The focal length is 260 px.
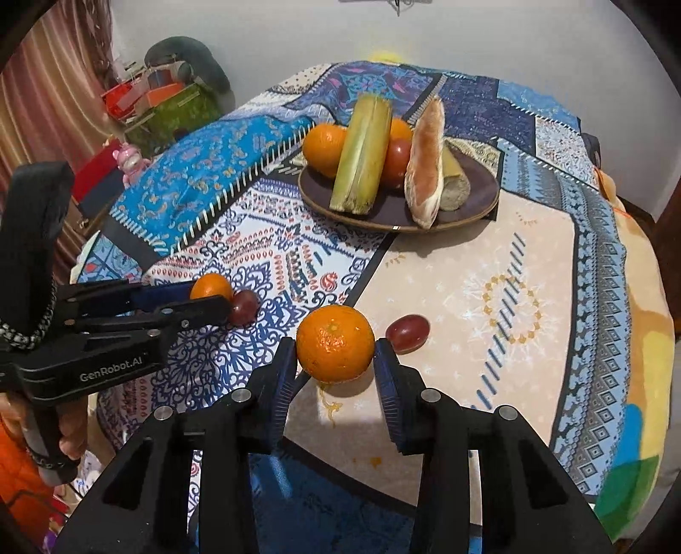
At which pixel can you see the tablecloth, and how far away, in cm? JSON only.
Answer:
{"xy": [490, 264], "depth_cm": 17.6}

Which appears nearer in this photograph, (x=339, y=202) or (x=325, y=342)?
(x=325, y=342)

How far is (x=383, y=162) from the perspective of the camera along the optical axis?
191 millimetres

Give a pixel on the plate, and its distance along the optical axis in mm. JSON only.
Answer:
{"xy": [477, 209], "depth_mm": 184}

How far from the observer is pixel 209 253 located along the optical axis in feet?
0.74

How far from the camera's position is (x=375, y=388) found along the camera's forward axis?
0.14 metres

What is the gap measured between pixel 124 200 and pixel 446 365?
41.1cm

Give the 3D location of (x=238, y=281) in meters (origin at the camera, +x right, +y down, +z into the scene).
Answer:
(-0.075, -0.001, 0.201)

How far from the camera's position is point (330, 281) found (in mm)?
190

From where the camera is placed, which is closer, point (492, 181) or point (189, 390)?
point (189, 390)

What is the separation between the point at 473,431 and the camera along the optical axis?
0.203 feet

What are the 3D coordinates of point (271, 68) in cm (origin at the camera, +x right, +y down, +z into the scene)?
(-32.3, -113.2, 102.6)

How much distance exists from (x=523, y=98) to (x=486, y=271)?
46.3 centimetres

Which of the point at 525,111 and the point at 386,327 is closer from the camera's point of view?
the point at 386,327

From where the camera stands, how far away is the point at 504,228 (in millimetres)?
190

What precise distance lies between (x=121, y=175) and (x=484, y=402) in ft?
3.52

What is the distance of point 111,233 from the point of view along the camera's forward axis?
0.26 meters

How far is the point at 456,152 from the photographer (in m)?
0.25

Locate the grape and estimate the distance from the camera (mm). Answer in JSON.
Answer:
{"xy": [244, 306], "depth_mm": 174}

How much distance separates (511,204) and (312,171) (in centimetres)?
20.7
